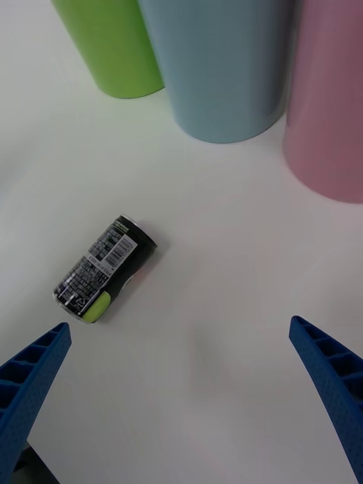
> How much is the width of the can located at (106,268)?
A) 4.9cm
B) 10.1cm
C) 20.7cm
A
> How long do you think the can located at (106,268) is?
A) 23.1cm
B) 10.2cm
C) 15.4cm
B
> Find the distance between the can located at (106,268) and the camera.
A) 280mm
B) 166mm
A
